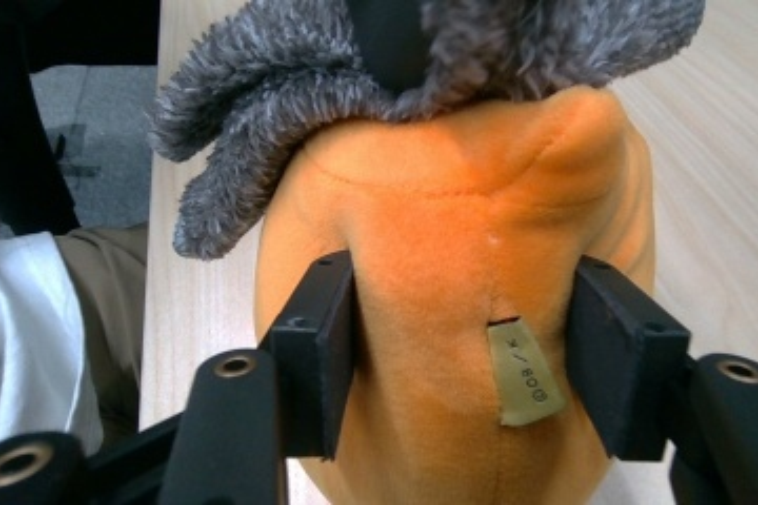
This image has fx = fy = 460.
### Would you need to subtract from the small yellow tag at (531, 398)'s x-coordinate to reach the centre's x?
(A) no (B) yes
B

### Which of the small yellow tag at (531, 398) or the orange plush toy leaves more empty space between itself and the top of the image?
(A) the small yellow tag (B) the orange plush toy
A

### If y coordinates were measured upward from the bottom edge of the photo, which of the small yellow tag at (531, 398) or the orange plush toy would have the larger y?
(A) the orange plush toy (B) the small yellow tag
A

### Suppose the image is mirrored across its vertical midline. Is the small yellow tag at (531, 398) then right or left of centre?
(A) right (B) left
B

